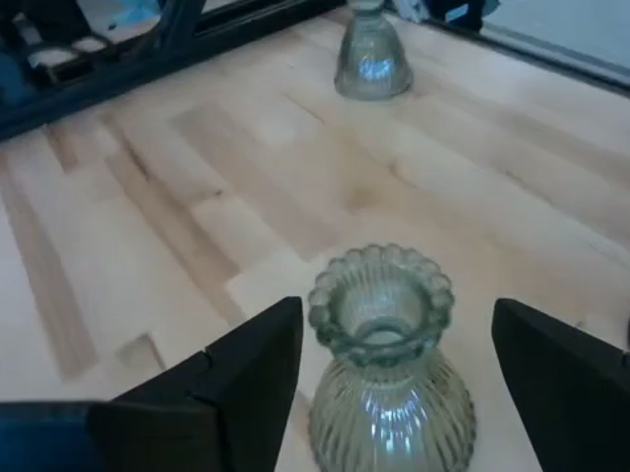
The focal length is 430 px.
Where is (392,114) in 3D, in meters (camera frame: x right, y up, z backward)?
(0.062, 0.096, -0.336)

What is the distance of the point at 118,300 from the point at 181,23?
302 millimetres

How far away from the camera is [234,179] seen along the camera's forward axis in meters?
0.31

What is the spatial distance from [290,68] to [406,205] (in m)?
0.22

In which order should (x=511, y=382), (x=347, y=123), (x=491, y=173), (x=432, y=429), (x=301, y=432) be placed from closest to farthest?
(x=511, y=382) → (x=432, y=429) → (x=301, y=432) → (x=491, y=173) → (x=347, y=123)

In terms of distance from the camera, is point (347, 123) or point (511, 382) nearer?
point (511, 382)

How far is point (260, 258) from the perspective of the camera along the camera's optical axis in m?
0.26

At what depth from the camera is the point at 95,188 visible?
330mm

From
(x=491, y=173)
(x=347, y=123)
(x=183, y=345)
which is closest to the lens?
(x=183, y=345)

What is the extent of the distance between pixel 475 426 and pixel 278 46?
0.41 m

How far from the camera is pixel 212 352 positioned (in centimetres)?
7.6

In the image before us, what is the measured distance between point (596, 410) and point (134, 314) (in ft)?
0.75

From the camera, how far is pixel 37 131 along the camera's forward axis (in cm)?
40.5

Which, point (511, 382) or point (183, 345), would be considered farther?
point (183, 345)

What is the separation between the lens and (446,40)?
1.347 feet

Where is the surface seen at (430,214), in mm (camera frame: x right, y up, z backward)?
(71, 13, -255)

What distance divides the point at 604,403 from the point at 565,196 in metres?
0.22

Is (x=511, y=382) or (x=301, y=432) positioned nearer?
(x=511, y=382)

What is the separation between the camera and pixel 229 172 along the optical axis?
317mm

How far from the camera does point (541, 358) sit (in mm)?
78

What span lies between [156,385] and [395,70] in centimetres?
33.6

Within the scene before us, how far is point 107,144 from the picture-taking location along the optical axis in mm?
371

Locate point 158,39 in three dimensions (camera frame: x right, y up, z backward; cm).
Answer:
(-15.0, 19.0, -43.1)
